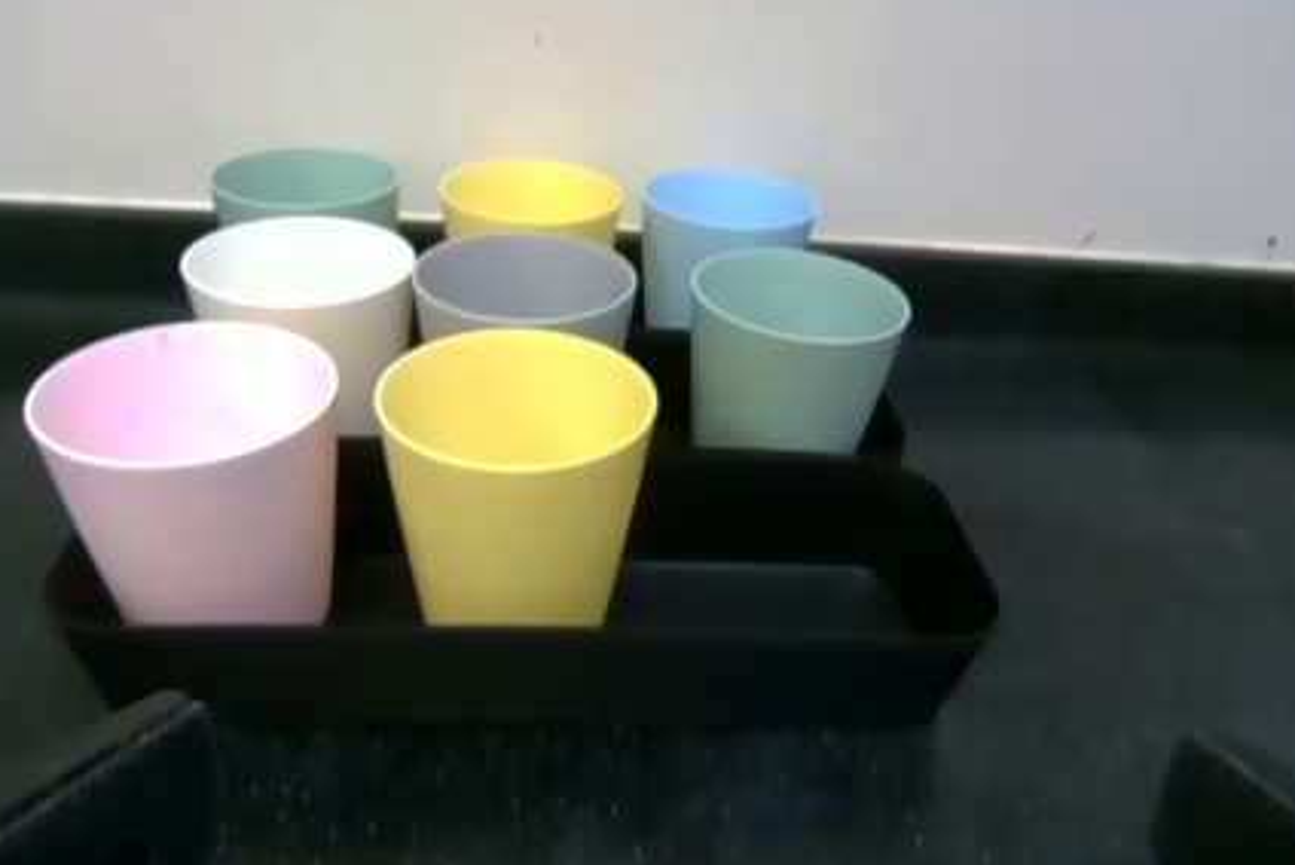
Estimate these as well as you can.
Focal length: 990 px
How wide do my fingers need to spread to hold the yellow cup at (517, 408)?
a) 3.2 cm b) 12.4 cm c) 6.3 cm d) 1.6 cm
c
